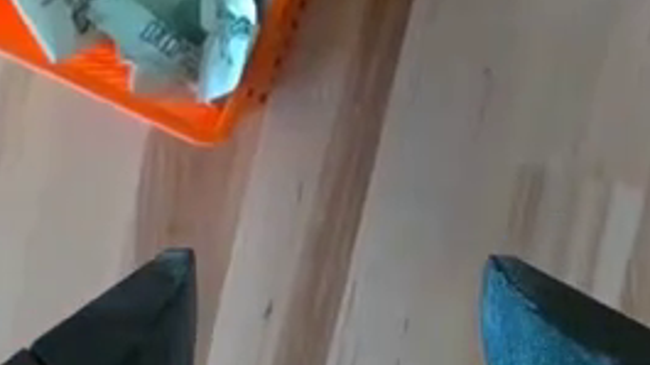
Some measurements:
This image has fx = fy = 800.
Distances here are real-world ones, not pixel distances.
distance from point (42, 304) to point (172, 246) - 62 millimetres
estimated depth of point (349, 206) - 286 millimetres
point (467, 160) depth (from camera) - 277 millimetres
